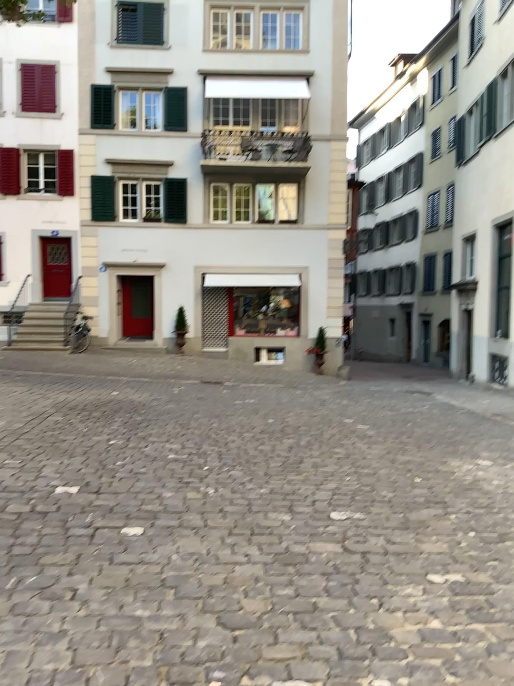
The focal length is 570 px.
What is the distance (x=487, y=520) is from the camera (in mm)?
3795

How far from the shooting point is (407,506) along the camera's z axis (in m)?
4.02

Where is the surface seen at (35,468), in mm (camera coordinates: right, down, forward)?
(-1715, 1034, 4422)

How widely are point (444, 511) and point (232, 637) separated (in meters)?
2.13

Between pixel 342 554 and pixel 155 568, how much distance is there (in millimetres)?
1049

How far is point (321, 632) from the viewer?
94.4 inches

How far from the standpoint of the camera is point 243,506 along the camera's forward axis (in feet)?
12.9

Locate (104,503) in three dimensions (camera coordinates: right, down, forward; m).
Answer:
(-1.01, 1.12, 3.80)

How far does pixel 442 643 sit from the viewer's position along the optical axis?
7.71ft

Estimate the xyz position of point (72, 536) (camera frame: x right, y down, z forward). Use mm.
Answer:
(-1040, 1134, 3229)

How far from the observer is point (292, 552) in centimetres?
320

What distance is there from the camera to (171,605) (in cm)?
252

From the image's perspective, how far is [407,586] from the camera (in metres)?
2.84

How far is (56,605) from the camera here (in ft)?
8.05
